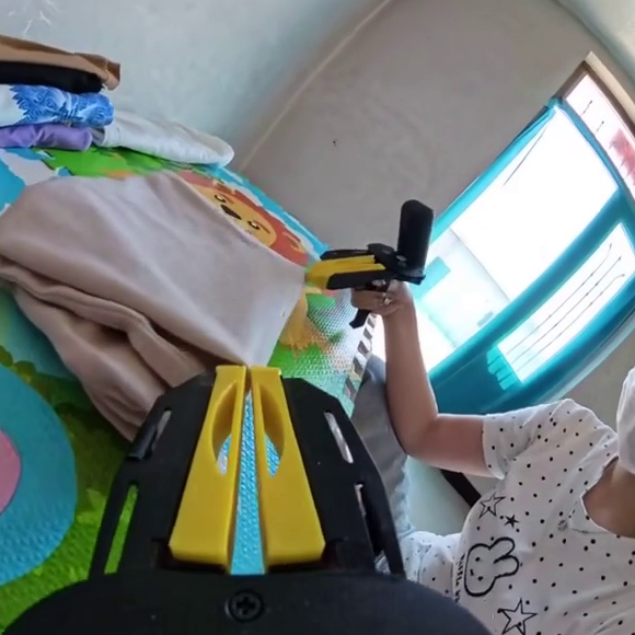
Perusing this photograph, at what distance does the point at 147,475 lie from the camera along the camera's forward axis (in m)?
0.06

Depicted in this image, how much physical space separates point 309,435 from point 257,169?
2057mm

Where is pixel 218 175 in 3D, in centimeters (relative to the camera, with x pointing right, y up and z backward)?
(-25.8, 40.3, -78.5)

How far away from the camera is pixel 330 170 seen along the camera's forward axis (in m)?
1.80

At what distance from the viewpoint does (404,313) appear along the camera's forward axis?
52.3 cm

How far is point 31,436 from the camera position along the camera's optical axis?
0.367 ft

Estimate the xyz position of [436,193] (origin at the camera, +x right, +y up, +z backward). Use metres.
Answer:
(0.738, 0.754, -1.769)

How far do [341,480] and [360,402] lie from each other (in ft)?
1.57

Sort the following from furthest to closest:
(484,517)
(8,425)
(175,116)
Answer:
(175,116)
(484,517)
(8,425)

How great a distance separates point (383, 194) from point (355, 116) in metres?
0.50

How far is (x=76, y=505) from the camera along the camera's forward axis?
10.7 cm

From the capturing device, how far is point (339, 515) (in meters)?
0.06

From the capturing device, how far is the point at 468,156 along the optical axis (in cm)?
166.6

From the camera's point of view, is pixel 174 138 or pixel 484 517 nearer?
pixel 484 517

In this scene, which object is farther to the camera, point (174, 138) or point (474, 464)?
point (174, 138)

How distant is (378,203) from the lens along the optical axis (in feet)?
5.97

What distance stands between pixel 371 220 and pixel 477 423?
1577 mm

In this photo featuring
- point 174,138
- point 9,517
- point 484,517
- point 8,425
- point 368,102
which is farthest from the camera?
point 368,102

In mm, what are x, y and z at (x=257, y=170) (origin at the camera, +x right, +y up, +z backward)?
(-346, 957, -1856)

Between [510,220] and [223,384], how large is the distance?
2.54 m

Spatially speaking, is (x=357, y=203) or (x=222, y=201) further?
(x=357, y=203)

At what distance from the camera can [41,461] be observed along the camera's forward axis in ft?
0.35

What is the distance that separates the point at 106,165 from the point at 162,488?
57.1cm
